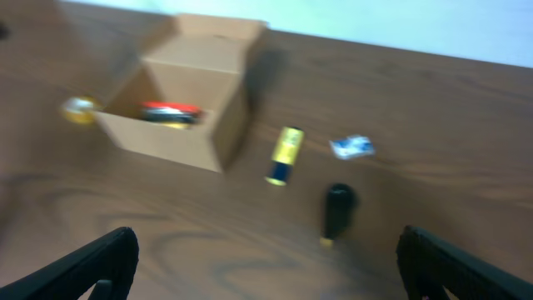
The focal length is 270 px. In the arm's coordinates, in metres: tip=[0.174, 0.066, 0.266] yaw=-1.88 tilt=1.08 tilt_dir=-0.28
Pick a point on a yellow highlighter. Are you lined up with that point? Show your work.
Yellow highlighter: at (291, 137)
Where the gripper would land if lowered vertically: below the picture
Offset right in the picture ≈ 0.030 m
Offset up in the picture ≈ 0.266 m
Picture right, in the arm's axes = (cos(yaw), sin(yaw)) = (cos(-1.88), sin(-1.88)) = (-0.304, -0.953)
Picture up, in the arm's axes = (-sin(yaw), cos(yaw)) = (0.953, -0.304)
Move = offset right * picture right + offset up * picture up = 0.030 * (-0.304, -0.953) + 0.266 * (0.953, -0.304) = (0.244, -0.109) m
Target = tip + move = (0.174, 0.066) + (0.244, -0.109) = (0.418, -0.043) m
Distance to move = sqrt(0.244^2 + (-0.109)^2) = 0.267 m
Lined up (within 0.02 m)? 0.267 >= 0.02, so no
